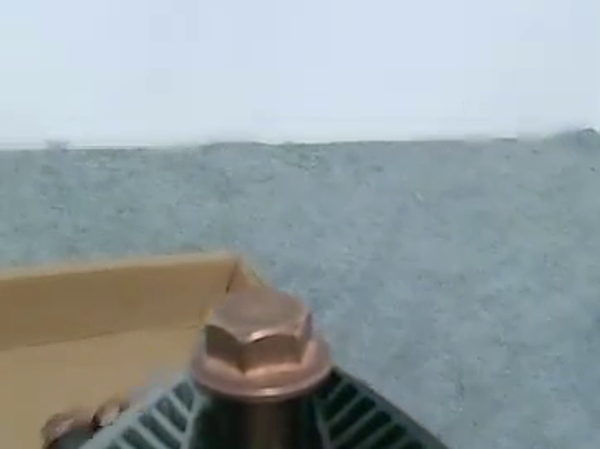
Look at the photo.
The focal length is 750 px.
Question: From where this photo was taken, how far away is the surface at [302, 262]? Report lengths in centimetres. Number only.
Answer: 41.8

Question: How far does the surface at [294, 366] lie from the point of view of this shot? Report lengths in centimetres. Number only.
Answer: 11.1

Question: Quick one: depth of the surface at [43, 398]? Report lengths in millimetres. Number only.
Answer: 290

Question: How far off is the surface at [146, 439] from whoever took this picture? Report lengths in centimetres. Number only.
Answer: 9.9

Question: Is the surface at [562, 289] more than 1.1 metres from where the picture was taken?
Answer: No.

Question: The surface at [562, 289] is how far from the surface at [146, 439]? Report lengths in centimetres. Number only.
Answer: 42.2

